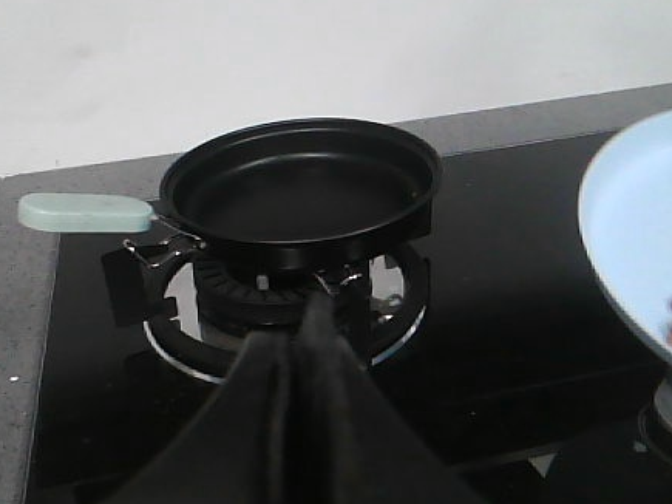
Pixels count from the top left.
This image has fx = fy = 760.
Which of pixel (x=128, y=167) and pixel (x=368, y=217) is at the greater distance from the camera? pixel (x=128, y=167)
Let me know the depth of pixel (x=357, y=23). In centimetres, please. 68.0 cm
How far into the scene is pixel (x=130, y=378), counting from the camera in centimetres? 42.5 cm
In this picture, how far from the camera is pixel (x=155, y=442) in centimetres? 38.3 cm
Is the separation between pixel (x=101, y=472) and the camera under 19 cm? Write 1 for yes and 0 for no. 0
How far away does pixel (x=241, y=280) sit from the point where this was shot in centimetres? 43.7 cm
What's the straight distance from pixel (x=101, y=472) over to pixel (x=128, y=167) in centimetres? 36.6 cm
